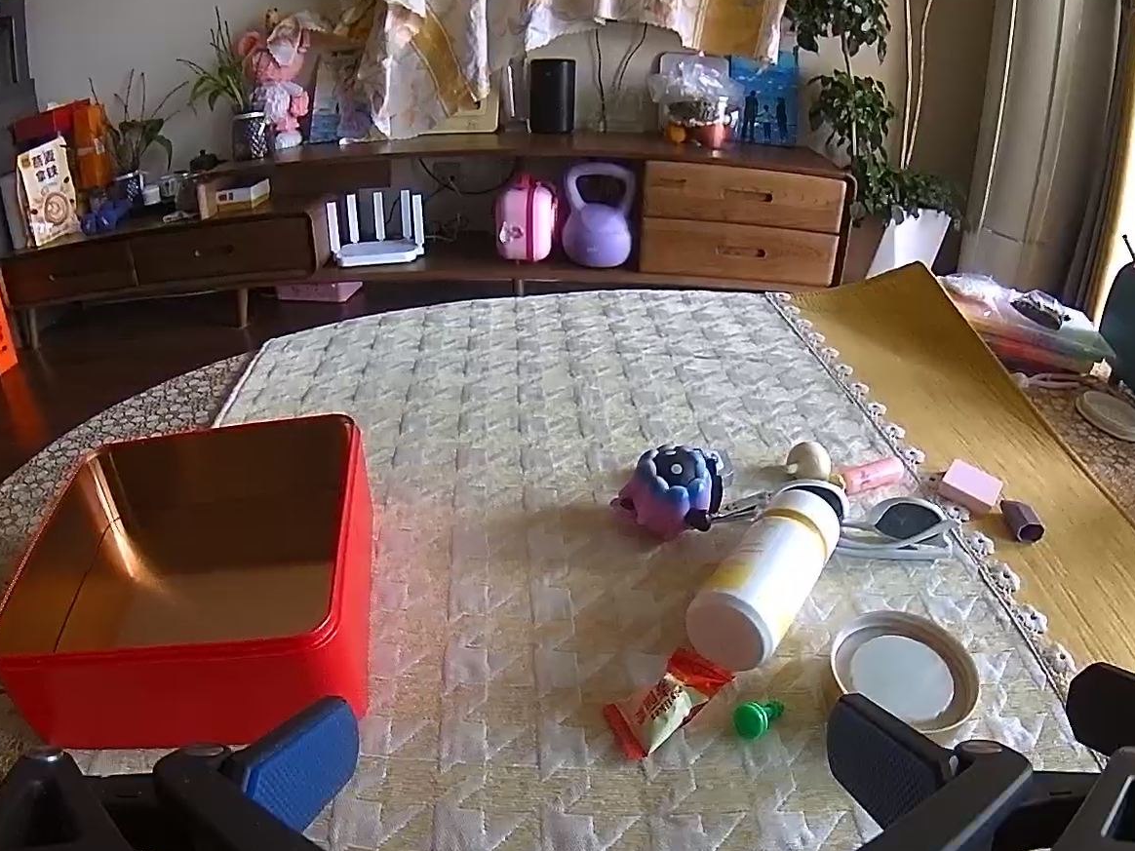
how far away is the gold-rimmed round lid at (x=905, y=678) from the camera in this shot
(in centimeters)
31.3 centimeters
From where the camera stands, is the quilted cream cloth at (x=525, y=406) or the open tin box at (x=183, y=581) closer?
the open tin box
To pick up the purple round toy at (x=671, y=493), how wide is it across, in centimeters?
5.2 centimeters
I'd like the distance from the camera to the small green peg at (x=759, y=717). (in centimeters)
30.2 centimeters
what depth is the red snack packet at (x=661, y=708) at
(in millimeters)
302 millimeters
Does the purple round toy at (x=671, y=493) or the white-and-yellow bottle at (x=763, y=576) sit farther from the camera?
the purple round toy
